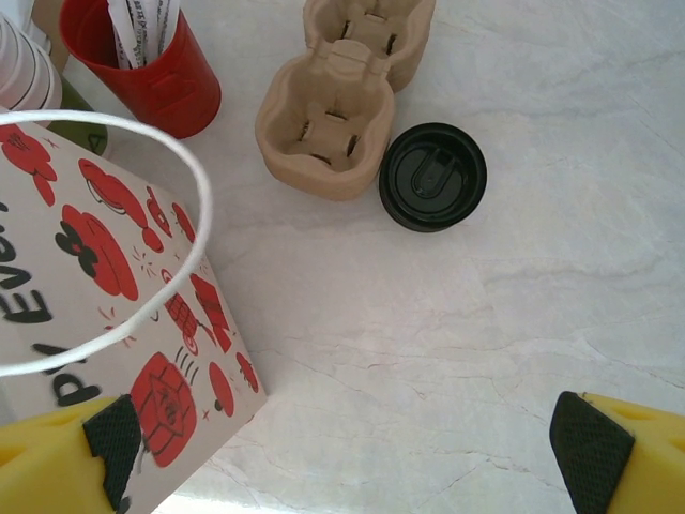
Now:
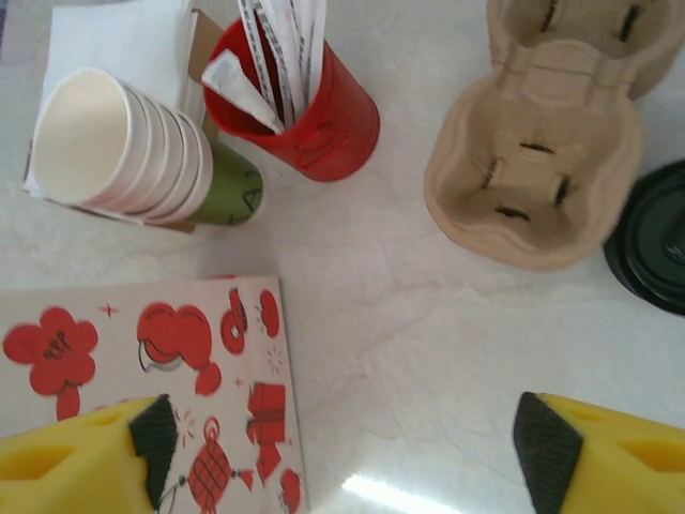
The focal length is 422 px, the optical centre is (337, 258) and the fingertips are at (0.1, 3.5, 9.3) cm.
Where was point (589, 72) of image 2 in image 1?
[365, 61]
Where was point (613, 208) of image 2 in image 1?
[378, 146]
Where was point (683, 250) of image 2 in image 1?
[424, 189]
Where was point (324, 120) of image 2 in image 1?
[176, 68]
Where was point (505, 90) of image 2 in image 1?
[314, 67]
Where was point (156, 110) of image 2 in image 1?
[10, 27]
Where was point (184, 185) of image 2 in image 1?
[35, 100]
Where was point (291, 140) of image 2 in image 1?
[145, 79]
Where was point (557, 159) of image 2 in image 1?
[348, 124]
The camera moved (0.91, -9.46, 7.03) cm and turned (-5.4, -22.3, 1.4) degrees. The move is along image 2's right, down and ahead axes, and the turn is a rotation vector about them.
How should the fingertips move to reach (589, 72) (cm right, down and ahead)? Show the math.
Match in image 1: (365, 61)
Lens distortion: small
Corrected for the turn = (365, 61) rotated by (5.4, 22.3, -1.4) degrees = (544, -19)
Parallax in y = -19 - 72 = -91 px
Pixels from centre = -19 - 258 = -277 px
Depth = (focal length · move down - pixels from centre · move ahead) / parallax = (422 · (-9.46) - (-277) · 7.03) / (-91) = (-3992.12 - (-1947.31)) / (-91) = -2044.81 / (-91) = 22.5 cm
Right of the camera ≈ 13.6 cm
Down from the camera ≈ -10.0 cm
Offset = (right, down, depth) - fingertips = (13.6, -10.0, 22.5) - (0.1, 3.5, 9.3) = (13.5, -13.5, 13.2) cm
Would the fingertips close on that exact spot? no
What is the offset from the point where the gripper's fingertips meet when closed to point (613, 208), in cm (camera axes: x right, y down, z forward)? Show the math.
Match in image 1: (378, 146)
Lens distortion: small
Corrected for the turn = (378, 146) rotated by (5.4, 22.3, -1.4) degrees = (561, 81)
Parallax in y = 81 - 208 = -127 px
Pixels from centre = 81 - 258 = -177 px
Depth = (focal length · move down - pixels from centre · move ahead) / parallax = (422 · (-9.46) - (-177) · 7.03) / (-127) = (-3992.12 - (-1244.31)) / (-127) = -2747.81 / (-127) = 21.6 cm
Right of the camera ≈ 14.3 cm
Down from the camera ≈ -2.6 cm
Offset = (right, down, depth) - fingertips = (14.3, -2.6, 21.6) - (0.1, 3.5, 9.3) = (14.2, -6.1, 12.3) cm
Would the fingertips close on that exact spot? no
